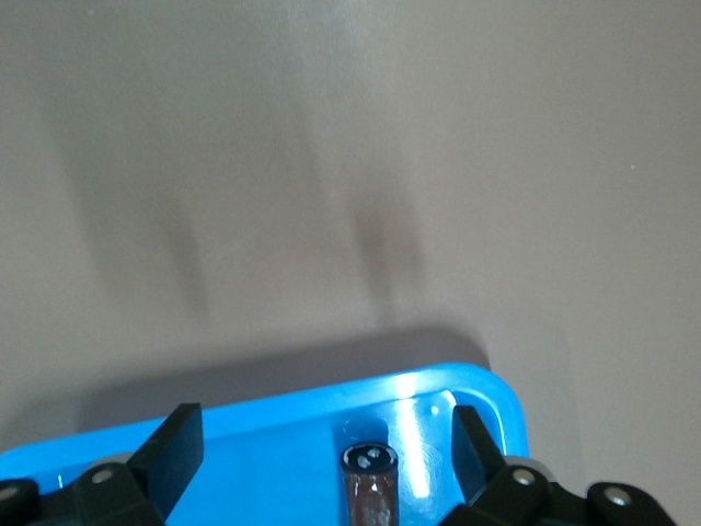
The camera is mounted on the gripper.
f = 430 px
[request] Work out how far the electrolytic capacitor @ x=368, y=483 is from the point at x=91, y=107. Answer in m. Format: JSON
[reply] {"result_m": 0.221}
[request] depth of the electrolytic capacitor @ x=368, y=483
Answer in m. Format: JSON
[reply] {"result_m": 0.202}
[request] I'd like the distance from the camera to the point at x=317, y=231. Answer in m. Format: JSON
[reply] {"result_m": 0.213}
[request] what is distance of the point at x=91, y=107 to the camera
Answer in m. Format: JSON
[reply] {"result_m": 0.198}
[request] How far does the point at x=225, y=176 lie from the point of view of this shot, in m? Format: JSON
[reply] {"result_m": 0.206}
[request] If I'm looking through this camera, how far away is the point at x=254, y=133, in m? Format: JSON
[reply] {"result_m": 0.204}
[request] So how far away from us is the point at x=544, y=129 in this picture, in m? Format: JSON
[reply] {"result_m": 0.213}
